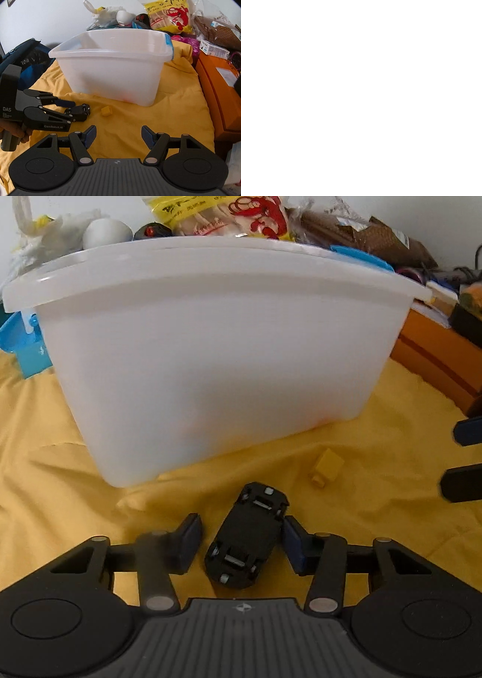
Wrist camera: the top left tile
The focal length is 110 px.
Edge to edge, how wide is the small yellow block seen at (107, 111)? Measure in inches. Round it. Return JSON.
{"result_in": 1}
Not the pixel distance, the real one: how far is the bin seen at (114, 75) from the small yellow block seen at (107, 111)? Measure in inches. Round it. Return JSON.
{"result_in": 3}
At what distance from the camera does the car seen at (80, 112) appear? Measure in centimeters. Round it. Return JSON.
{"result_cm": 24}
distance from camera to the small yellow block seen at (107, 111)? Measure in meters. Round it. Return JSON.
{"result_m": 0.24}
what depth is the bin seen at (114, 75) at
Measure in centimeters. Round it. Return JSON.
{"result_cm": 22}
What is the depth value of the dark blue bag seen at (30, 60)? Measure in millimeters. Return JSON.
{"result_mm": 777}
